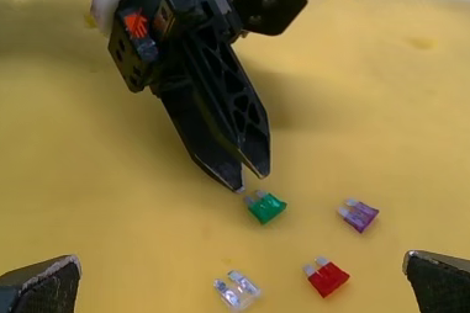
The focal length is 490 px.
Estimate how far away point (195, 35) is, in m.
0.23
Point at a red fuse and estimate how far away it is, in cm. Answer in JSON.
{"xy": [328, 277], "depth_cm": 23.9}
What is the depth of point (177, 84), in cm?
25.6
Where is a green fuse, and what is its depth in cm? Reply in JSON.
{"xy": [265, 207], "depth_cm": 25.5}
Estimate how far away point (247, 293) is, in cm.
23.3
